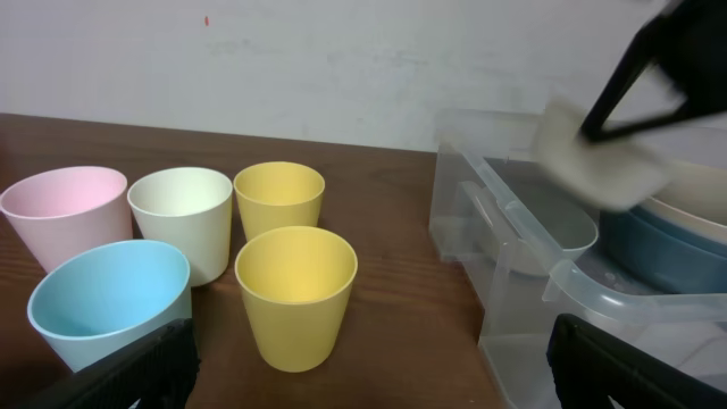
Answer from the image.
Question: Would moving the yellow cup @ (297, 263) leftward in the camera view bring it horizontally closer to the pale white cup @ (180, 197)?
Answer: Yes.

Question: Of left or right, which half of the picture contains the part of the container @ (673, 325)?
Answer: Right.

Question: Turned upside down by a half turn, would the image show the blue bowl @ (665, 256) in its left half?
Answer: Yes.

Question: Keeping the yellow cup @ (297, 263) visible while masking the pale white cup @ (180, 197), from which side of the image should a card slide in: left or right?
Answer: Left.

